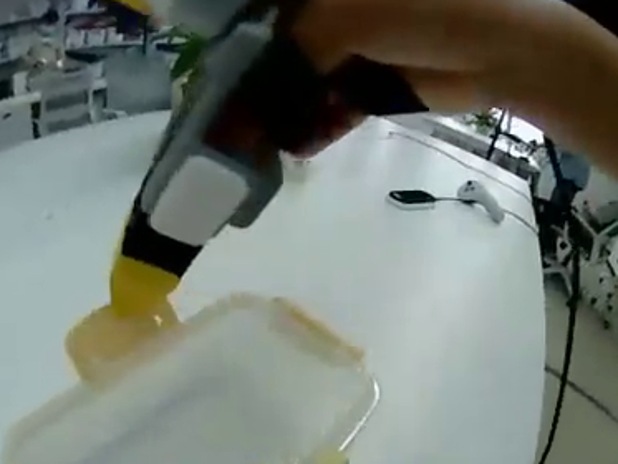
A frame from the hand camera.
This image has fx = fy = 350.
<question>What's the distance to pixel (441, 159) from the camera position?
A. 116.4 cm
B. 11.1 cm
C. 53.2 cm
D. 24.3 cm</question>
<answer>A</answer>
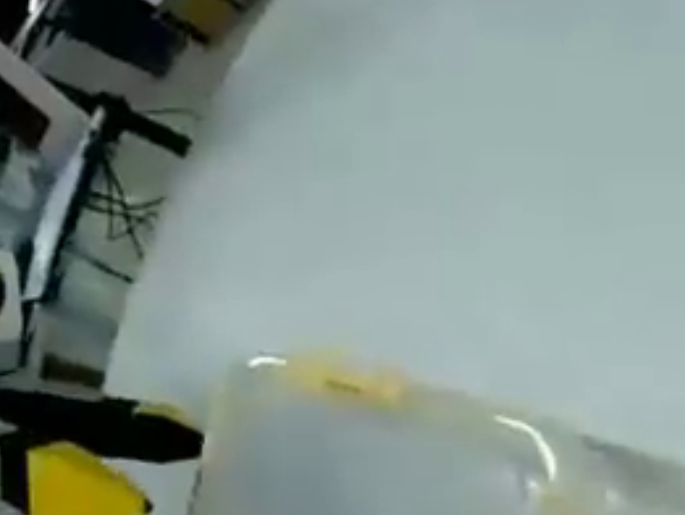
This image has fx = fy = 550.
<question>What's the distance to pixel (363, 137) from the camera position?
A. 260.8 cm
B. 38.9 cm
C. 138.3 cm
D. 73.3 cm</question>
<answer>B</answer>
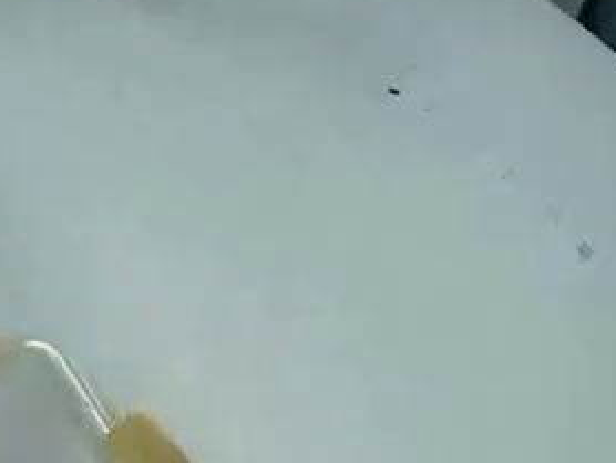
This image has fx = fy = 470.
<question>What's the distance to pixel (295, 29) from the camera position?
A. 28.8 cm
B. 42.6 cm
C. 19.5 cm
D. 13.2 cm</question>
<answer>B</answer>
